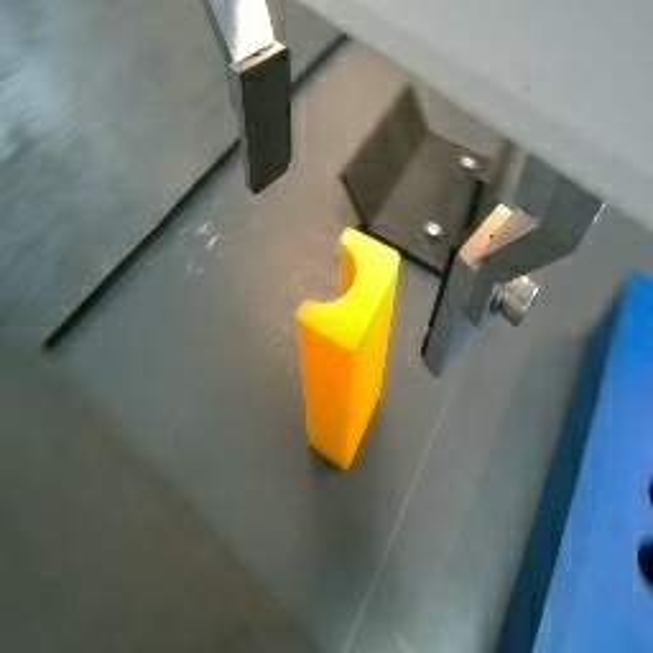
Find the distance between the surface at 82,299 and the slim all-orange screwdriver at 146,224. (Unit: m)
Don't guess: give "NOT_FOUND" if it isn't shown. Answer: NOT_FOUND
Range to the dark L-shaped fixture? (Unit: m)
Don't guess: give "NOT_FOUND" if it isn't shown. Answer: 0.354 meters
